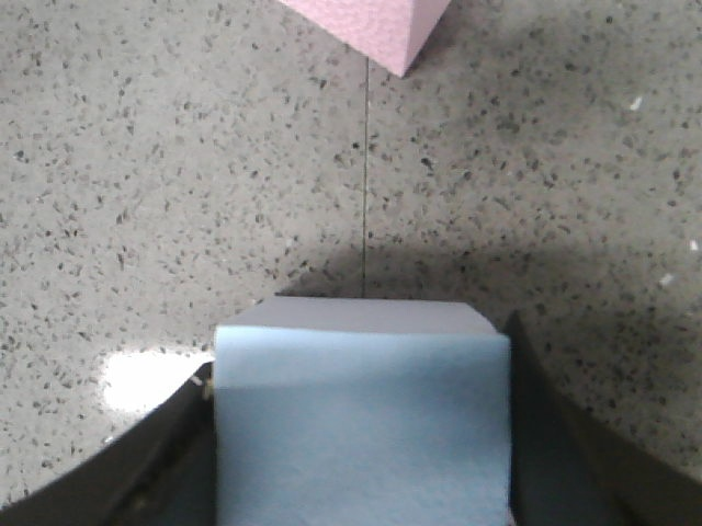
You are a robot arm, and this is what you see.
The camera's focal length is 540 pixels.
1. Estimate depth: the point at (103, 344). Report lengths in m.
0.171m.
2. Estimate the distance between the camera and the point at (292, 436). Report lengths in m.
0.103m.
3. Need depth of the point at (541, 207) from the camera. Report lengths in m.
0.162m.
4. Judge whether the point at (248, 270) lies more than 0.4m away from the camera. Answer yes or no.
No.
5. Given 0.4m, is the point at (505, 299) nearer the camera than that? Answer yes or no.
Yes.
